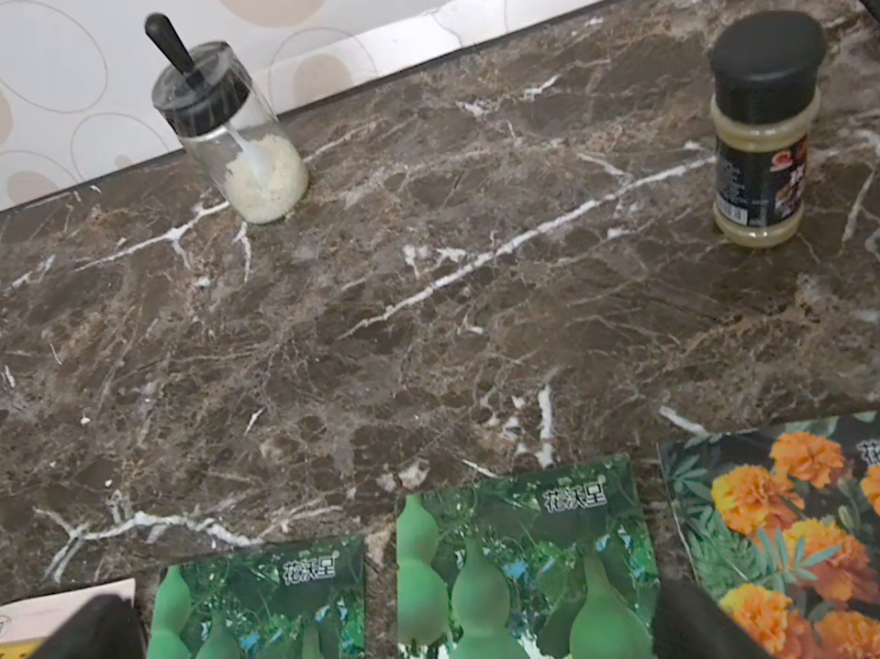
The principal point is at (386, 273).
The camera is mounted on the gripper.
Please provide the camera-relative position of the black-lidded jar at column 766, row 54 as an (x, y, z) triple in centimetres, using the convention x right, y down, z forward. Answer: (14.8, -8.0, 24.4)
